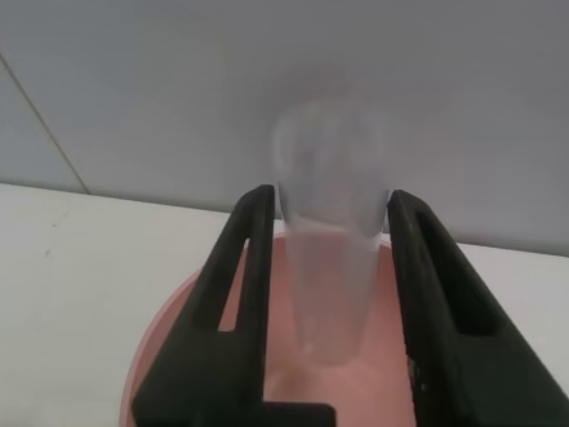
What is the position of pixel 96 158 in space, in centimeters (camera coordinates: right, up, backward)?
(-13.7, 4.0, -30.9)

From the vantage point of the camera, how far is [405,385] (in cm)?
20.5

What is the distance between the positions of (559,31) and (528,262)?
0.504 feet

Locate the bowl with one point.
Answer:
[159, 337]

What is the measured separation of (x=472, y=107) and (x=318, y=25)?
8.7 cm

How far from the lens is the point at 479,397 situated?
0.211ft

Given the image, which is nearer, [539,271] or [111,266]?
[539,271]

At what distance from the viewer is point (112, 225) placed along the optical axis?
1.047ft

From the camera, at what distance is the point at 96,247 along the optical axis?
1.006ft

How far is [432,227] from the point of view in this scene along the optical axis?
4.04 inches

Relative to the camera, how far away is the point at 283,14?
0.195 metres

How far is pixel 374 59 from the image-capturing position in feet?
0.661

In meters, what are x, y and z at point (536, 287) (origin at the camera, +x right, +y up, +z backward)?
(0.160, -0.047, -0.259)

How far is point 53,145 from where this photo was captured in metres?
0.309

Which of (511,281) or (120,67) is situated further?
(511,281)

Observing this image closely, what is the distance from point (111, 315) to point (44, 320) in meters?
0.044

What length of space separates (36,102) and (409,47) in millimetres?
236

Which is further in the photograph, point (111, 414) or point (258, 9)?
point (111, 414)
